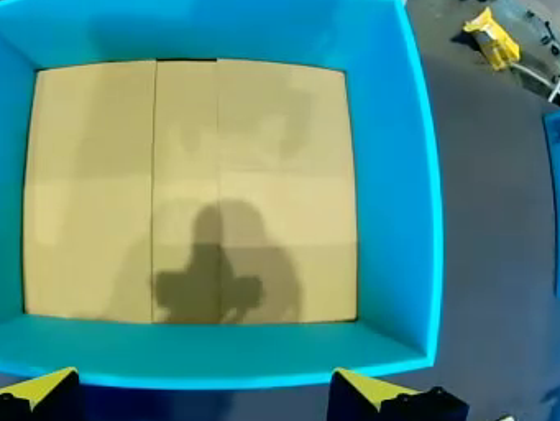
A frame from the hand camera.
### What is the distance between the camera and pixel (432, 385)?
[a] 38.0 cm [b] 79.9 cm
a

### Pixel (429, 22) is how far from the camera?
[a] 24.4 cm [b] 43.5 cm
b

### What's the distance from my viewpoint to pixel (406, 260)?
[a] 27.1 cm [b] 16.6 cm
a

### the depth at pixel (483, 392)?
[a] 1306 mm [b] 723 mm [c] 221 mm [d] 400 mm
d

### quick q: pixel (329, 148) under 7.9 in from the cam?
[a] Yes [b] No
b

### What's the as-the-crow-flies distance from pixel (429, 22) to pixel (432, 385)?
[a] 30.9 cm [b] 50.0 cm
b

